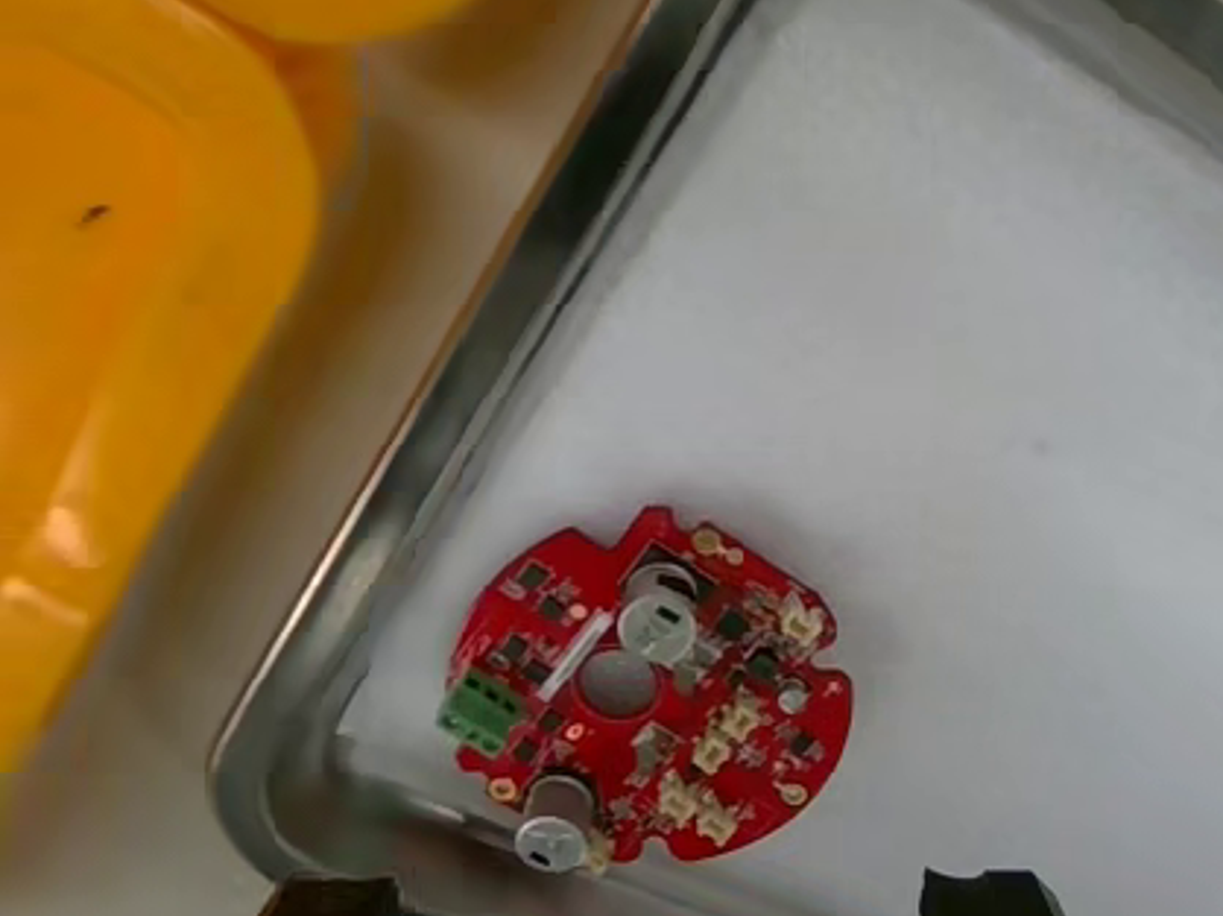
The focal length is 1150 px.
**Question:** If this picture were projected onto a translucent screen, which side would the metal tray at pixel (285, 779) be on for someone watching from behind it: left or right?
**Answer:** right

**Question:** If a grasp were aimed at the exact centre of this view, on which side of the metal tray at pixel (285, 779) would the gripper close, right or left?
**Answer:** right

